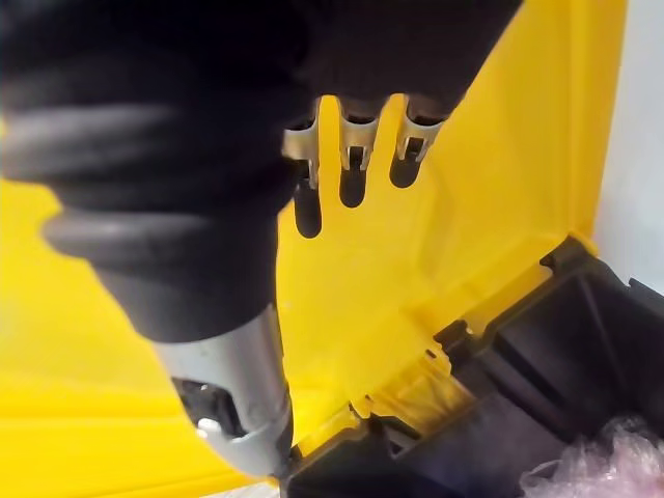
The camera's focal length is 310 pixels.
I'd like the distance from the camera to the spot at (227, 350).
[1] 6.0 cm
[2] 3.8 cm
1
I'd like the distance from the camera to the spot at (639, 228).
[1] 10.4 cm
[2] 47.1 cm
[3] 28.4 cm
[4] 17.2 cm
3
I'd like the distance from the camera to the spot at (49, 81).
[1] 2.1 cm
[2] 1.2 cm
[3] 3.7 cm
3
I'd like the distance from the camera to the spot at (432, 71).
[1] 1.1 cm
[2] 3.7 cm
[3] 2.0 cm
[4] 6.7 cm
4
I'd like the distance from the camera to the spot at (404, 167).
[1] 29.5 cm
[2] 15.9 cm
2
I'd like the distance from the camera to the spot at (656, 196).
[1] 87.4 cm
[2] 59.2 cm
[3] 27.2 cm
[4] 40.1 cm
3
